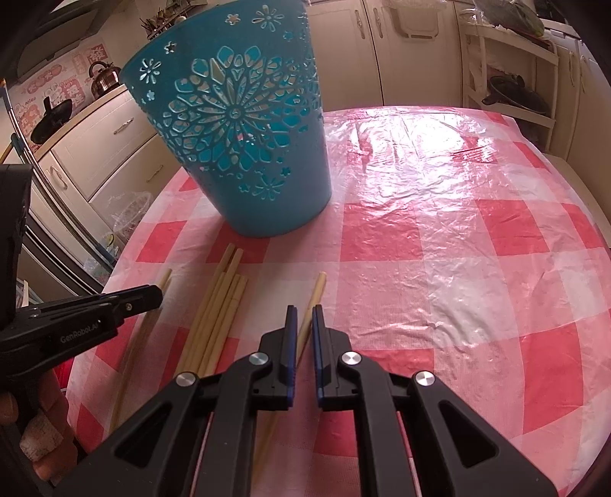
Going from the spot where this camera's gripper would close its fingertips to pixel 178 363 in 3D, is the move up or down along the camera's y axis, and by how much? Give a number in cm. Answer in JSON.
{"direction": "down", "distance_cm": 3.6}

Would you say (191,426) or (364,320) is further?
(364,320)

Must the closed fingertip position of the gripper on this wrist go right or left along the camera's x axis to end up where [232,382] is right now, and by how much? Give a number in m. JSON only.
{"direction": "left", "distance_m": 0.025}

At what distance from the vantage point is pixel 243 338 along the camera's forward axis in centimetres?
13.3

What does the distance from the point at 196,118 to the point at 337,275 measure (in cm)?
12.3

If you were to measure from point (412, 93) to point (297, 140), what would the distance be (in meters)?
1.003

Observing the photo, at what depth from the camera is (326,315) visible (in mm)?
130

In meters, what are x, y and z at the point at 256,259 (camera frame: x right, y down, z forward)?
(-0.037, 0.002, 0.171)

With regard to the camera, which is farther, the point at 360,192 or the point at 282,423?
the point at 360,192

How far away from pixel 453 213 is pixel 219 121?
0.549 feet

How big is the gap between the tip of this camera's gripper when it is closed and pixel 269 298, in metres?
0.031

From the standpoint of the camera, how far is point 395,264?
139 millimetres

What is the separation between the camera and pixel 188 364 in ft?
0.413

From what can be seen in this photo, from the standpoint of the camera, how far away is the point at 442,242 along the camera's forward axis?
0.454ft

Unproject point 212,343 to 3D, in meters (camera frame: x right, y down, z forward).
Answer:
(-0.059, 0.055, 0.133)

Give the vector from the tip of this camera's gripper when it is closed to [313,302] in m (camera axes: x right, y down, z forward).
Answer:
(0.003, -0.009, 0.007)

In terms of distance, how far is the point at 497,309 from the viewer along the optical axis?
0.099 meters

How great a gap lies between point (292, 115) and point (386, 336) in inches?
5.17

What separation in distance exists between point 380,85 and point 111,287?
3.627 ft

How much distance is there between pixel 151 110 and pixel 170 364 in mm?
163

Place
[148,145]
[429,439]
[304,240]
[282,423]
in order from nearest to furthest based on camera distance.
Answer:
1. [429,439]
2. [282,423]
3. [304,240]
4. [148,145]

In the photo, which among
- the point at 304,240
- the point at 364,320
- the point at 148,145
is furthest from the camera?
the point at 148,145

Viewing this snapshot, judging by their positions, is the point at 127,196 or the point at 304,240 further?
the point at 127,196

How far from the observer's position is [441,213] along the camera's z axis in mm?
152

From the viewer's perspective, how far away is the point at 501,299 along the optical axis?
10.1 centimetres

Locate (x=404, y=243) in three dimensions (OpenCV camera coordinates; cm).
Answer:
(6.5, -0.9, 14.6)

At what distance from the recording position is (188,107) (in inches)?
3.58
